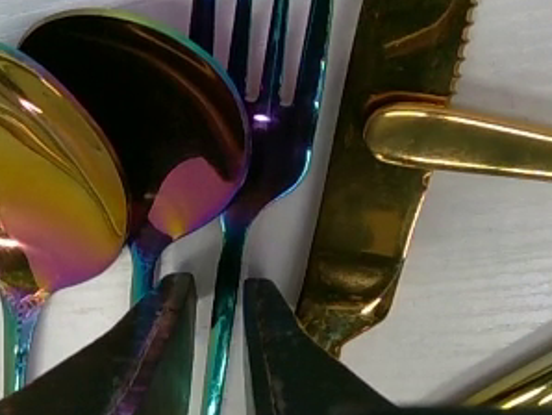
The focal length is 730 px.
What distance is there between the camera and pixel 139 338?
10.6 centimetres

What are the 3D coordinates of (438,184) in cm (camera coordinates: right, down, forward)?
(3.0, -0.4, 13.7)

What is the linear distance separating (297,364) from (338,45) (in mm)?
57

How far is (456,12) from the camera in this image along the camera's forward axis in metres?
0.119

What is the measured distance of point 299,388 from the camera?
87mm

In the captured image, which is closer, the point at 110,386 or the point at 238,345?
the point at 110,386

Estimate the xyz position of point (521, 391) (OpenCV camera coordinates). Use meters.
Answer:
(0.053, 0.040, 0.157)

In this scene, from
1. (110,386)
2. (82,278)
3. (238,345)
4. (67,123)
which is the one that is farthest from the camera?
(238,345)

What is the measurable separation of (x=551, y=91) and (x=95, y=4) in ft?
0.263

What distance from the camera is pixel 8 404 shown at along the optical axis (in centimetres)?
8.1

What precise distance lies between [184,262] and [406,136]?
2.04 inches

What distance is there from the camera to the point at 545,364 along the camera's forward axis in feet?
0.509

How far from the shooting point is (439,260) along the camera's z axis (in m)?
0.145

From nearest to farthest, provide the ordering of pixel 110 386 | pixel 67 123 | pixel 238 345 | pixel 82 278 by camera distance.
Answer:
pixel 110 386 < pixel 67 123 < pixel 82 278 < pixel 238 345

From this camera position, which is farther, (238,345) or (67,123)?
(238,345)

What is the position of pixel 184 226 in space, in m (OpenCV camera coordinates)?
(-0.017, 0.004, 0.134)

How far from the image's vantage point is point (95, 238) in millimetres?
125

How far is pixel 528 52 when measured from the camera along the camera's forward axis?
12.4 cm

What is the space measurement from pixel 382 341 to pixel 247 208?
44 millimetres

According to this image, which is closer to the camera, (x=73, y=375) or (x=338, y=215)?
(x=73, y=375)

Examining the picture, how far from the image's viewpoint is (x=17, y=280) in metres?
0.134
